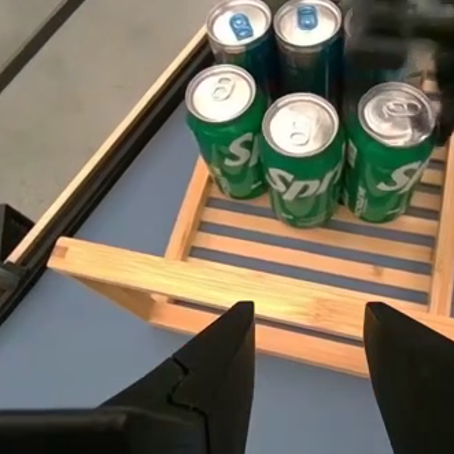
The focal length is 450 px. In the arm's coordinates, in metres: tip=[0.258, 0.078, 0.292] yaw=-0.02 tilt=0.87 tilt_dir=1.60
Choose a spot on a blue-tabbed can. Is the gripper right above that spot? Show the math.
Blue-tabbed can: at (239, 19)
Where the gripper would land: (306, 442)
Offset right in the image ~ -0.041 m
Offset up in the image ~ 0.290 m
Image right, in the arm's axes = (cos(yaw), sin(yaw)) = (cos(-0.02), sin(-0.02)) = (1.000, -0.020)
Image up, in the arm's axes = (-sin(yaw), cos(yaw)) = (0.020, 1.000)
Move = offset right * image right + offset up * image up = -0.041 * (1.000, -0.020) + 0.290 * (0.020, 1.000) = (-0.035, 0.291) m
Goal = tip + move = (0.258, 0.078) + (-0.035, 0.291) = (0.223, 0.369) m
Distance to move = sqrt((-0.035)**2 + 0.291**2) = 0.293 m
Lined up (within 0.02 m)? 0.293 >= 0.02, so no
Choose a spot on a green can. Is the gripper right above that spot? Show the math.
Green can: at (391, 128)
Where the gripper would land: (306, 442)
Offset right in the image ~ 0.067 m
Offset up in the image ~ 0.185 m
Image right, in the arm's axes = (cos(yaw), sin(yaw)) = (cos(-0.02), sin(-0.02)) = (1.000, -0.020)
Image up, in the arm's axes = (-sin(yaw), cos(yaw)) = (0.020, 1.000)
Move = offset right * image right + offset up * image up = 0.067 * (1.000, -0.020) + 0.185 * (0.020, 1.000) = (0.071, 0.184) m
Goal = tip + move = (0.258, 0.078) + (0.071, 0.184) = (0.329, 0.262) m
Distance to move = sqrt(0.071**2 + 0.184**2) = 0.197 m
Lined up (within 0.02 m)? 0.197 >= 0.02, so no
